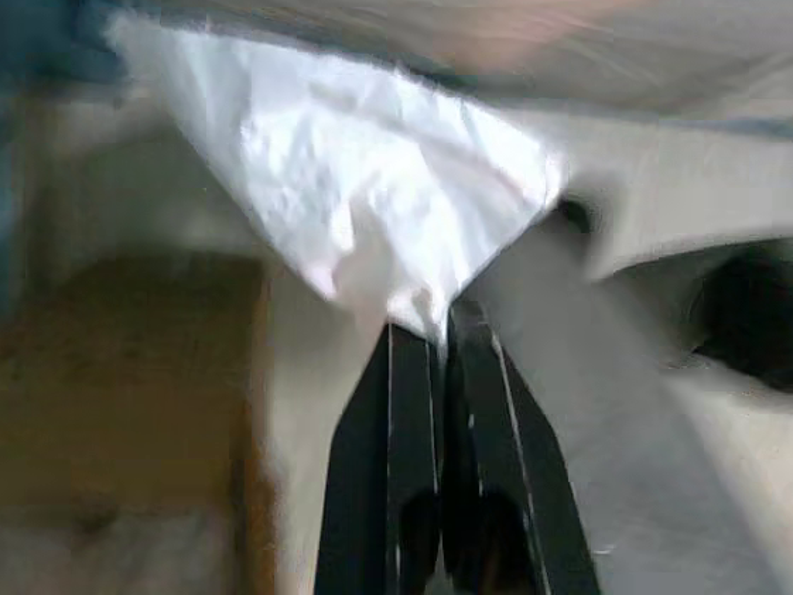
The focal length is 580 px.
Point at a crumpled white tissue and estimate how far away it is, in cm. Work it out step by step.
Location: (361, 187)
Opposite edges: (277, 251), (355, 61)
Apparent span = √((355 − 277)² + (251 − 61)²) = 205 px
Real span ≈ 3.8 cm
Depth = focal length × real span ÷ apparent span = 580 × 3.8 ÷ 205 = 10.8 cm
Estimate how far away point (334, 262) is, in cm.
9.7
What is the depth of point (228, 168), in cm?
10.1
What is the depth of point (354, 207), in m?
0.10
